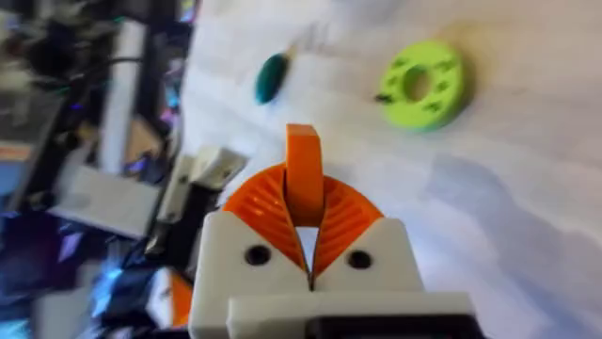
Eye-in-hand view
<question>Distance from camera: which is greater, the surface at (415, 90) or the surface at (140, 137)? Answer in a sentence.</question>
<answer>I'd go with the surface at (140, 137).</answer>
<question>Distance from camera: which is greater, the surface at (502, 274) or the surface at (220, 143)? Answer in a sentence.</question>
<answer>I'd go with the surface at (220, 143).</answer>
<question>Distance from camera: which is greater, the surface at (504, 176) or the surface at (414, 197)? Answer in a sentence.</question>
<answer>I'd go with the surface at (414, 197).</answer>
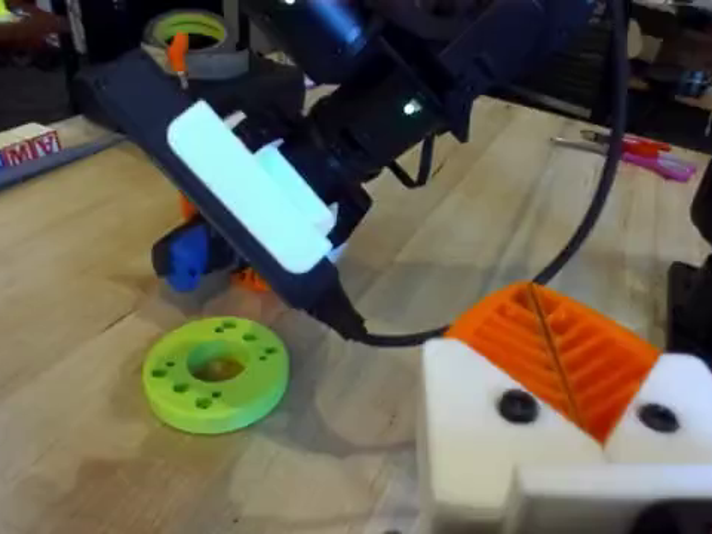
<question>Distance from camera: which is greater, the surface at (551, 184) or the surface at (585, 83)? Answer in a sentence.</question>
<answer>I'd go with the surface at (585, 83).</answer>
<question>Distance from camera: which is greater, the surface at (209, 433) or the surface at (103, 335)? Answer in a sentence.</question>
<answer>I'd go with the surface at (103, 335).</answer>
<question>Distance from camera: which is greater, the surface at (177, 246) or the surface at (92, 135)? Answer in a sentence.</question>
<answer>I'd go with the surface at (92, 135).</answer>
